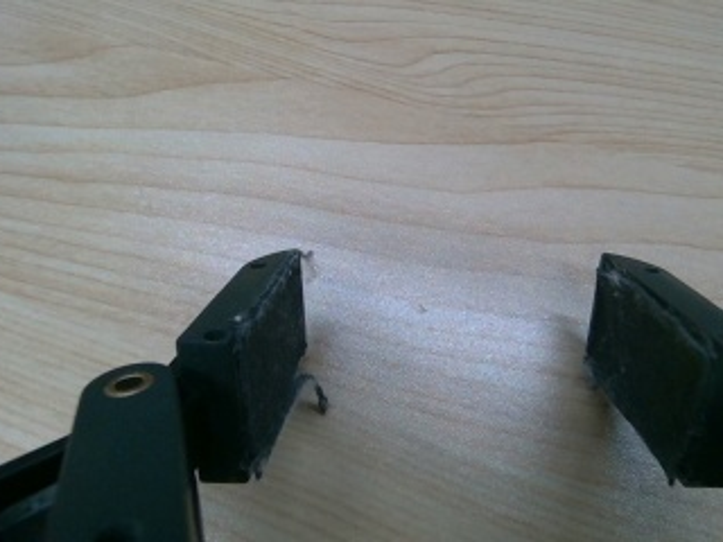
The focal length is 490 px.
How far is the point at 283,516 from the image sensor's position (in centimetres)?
9.0

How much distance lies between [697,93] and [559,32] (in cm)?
4.6

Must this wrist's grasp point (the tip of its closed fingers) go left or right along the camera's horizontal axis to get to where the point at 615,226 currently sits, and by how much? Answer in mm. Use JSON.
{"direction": "right", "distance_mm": 42}

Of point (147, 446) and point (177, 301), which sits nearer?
point (147, 446)

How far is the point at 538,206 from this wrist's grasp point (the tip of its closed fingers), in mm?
34

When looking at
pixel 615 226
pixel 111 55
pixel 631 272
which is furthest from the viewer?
pixel 111 55

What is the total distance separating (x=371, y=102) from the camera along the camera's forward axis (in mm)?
140

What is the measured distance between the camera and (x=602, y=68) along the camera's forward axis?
0.141 metres

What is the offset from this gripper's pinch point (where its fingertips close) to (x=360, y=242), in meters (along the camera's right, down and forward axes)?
(-0.020, -0.013, 0.007)

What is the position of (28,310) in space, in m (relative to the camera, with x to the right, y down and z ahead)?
(-0.074, 0.009, 0.116)

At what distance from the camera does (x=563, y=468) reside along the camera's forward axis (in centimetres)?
8.9

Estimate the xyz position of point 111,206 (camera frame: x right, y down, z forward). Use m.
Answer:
(-0.062, -0.016, 0.129)

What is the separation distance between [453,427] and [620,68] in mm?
119

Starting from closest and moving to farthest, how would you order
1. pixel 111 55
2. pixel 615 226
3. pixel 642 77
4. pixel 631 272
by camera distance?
1. pixel 631 272
2. pixel 615 226
3. pixel 642 77
4. pixel 111 55

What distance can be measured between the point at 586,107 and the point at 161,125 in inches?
4.70

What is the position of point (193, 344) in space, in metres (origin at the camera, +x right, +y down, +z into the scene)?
(-0.021, 0.009, 0.064)

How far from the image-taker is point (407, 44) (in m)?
0.152

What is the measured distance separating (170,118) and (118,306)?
58 millimetres

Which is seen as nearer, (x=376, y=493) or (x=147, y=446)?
(x=147, y=446)

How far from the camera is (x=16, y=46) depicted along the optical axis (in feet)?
0.538

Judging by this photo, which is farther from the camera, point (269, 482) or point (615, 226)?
point (615, 226)

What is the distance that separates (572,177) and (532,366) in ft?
0.175

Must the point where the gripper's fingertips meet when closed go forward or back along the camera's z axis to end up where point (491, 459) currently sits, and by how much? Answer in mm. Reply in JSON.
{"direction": "back", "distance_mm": 20}

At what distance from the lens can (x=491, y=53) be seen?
5.80 inches

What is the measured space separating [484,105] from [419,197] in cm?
3.8

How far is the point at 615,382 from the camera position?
3.07 inches

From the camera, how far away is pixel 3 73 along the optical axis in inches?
6.21
